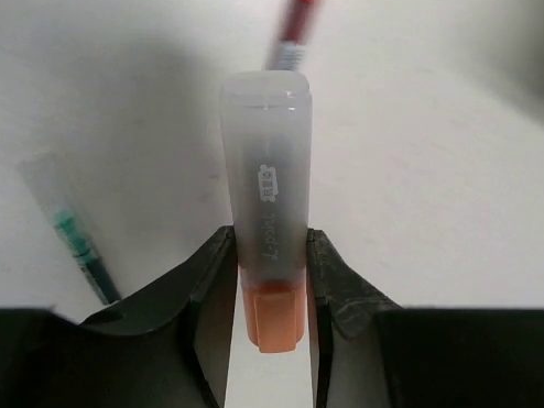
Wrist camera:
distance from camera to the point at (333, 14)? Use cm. Approx. 18.2 cm
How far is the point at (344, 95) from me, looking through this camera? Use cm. Approx. 20.4 cm
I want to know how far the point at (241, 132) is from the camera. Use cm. Approx. 10.9 cm
